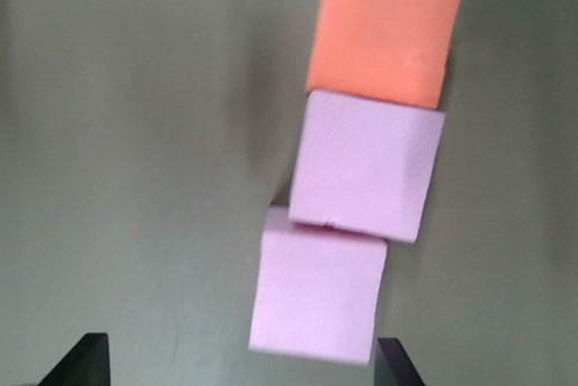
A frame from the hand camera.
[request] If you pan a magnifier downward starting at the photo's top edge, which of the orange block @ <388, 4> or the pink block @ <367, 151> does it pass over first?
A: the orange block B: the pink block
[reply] A
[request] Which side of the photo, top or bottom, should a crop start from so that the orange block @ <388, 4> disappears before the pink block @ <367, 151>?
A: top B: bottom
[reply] A
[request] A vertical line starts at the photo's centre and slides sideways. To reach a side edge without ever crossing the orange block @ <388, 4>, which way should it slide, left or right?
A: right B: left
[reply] B
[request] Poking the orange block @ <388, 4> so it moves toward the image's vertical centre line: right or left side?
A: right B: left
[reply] A
